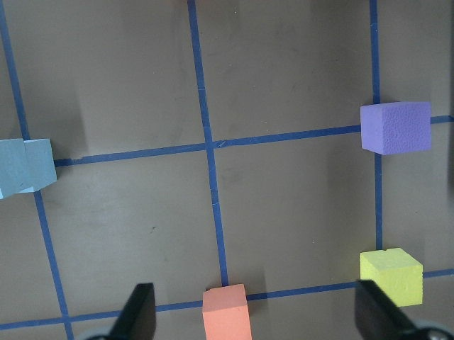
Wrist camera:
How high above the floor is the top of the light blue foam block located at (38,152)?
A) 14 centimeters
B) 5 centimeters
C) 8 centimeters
B

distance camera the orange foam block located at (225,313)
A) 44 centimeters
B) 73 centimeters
A

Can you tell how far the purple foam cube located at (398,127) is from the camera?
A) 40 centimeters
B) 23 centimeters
A

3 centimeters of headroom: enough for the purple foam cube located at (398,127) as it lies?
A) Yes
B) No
B

